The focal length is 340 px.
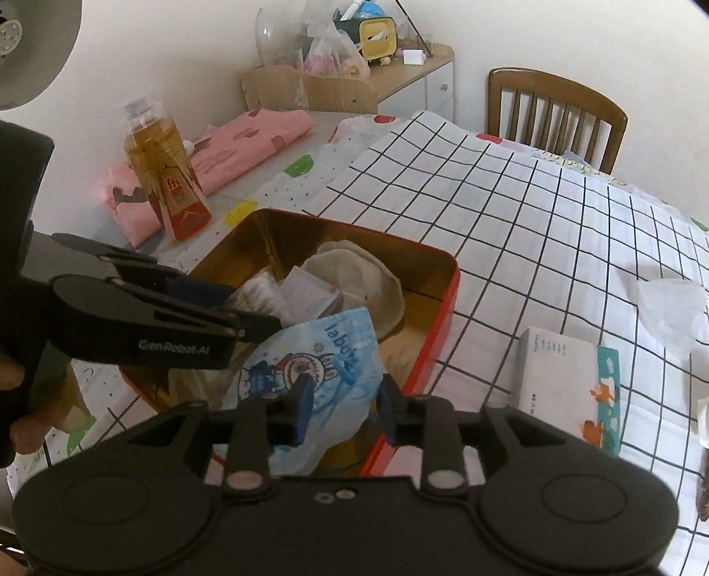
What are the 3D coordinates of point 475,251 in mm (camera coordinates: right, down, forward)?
(116, -36, 314)

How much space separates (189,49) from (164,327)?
72.7 centimetres

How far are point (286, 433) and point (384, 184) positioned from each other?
36.2cm

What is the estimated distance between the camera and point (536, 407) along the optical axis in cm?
18.4

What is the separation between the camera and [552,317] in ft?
0.832

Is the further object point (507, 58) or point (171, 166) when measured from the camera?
point (507, 58)

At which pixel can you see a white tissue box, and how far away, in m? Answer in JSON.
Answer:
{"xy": [569, 380], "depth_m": 0.192}

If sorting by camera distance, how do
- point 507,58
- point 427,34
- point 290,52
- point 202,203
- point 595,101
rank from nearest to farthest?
point 202,203, point 290,52, point 595,101, point 507,58, point 427,34

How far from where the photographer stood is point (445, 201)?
1.215 feet

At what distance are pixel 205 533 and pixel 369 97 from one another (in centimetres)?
67.3

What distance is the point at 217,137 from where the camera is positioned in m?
0.588

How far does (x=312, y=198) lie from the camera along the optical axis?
40.1 centimetres

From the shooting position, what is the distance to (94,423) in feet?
0.725

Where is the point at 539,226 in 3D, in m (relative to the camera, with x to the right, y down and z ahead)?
(0.202, -0.068, 0.329)

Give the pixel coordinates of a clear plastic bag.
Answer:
[670,312]

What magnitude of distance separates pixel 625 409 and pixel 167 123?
1.672ft

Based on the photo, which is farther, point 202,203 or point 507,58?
point 507,58

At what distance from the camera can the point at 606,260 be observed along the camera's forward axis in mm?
288

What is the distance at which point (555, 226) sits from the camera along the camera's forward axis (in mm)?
328
